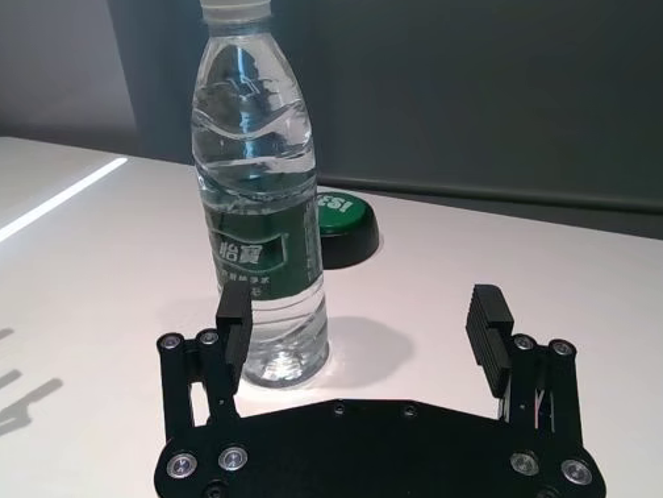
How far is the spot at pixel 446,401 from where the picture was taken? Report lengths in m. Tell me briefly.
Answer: 0.297 m.
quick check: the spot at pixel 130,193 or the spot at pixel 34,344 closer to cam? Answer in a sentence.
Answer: The spot at pixel 34,344 is closest.
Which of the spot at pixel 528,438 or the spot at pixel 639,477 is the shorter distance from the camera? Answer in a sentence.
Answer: The spot at pixel 528,438 is the nearer one.
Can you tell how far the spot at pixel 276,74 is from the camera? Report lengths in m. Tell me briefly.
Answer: 0.228 m from the camera.
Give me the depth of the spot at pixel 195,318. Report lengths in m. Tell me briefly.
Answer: About 0.369 m.
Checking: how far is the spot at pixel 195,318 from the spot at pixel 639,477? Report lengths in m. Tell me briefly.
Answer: Approximately 0.279 m.
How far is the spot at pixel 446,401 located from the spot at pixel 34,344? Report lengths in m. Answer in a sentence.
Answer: That's roughly 0.274 m.
